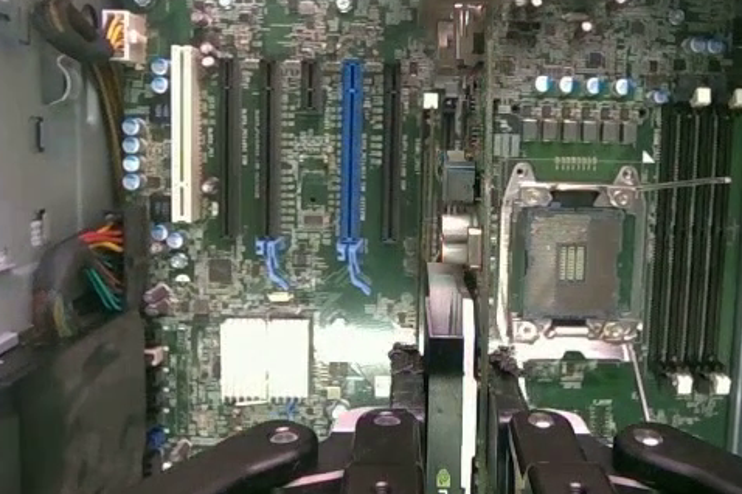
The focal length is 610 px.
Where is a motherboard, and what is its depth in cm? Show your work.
Location: (320, 153)
Endpoints: (150, 213), (741, 196)
Size in pixels = √((741 − 150)² + (213 − 196)²) = 591 px
Actual size ≈ 30.6 cm
Distance from the camera = focal length × actual size ÷ size in pixels = 610 × 30.6 ÷ 591 = 31.6 cm
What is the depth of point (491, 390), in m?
0.13
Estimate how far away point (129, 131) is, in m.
0.30
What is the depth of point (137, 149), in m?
0.30
